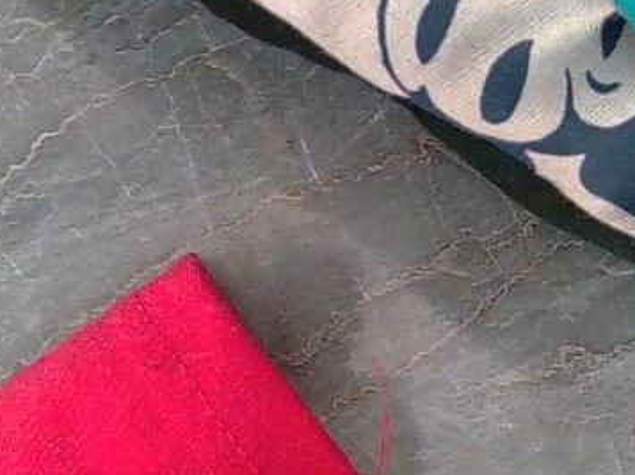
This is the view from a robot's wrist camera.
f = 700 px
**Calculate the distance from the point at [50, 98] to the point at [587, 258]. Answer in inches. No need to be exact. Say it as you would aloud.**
Five inches.

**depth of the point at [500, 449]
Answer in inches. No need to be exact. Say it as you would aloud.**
Six inches.

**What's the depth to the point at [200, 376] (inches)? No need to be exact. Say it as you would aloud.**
Five inches.

